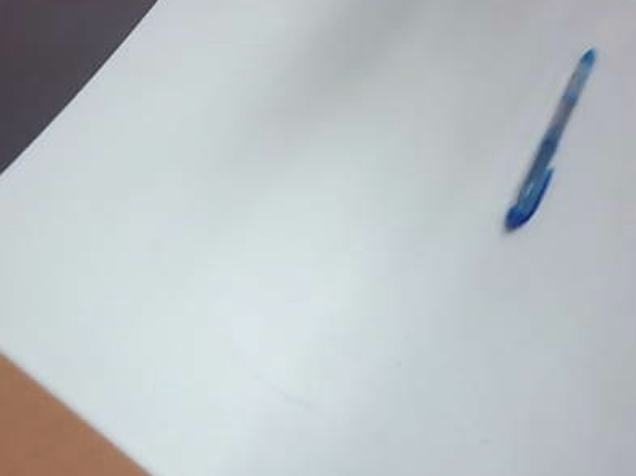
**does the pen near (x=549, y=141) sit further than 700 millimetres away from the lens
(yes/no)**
No

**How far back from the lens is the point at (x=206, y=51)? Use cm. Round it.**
Depth: 50 centimetres.

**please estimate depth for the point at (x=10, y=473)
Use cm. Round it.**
36 centimetres, roughly.

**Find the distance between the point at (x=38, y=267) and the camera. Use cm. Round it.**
Roughly 42 centimetres.

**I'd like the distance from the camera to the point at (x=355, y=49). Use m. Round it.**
Close to 0.51 metres.

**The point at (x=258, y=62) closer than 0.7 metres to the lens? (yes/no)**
Yes

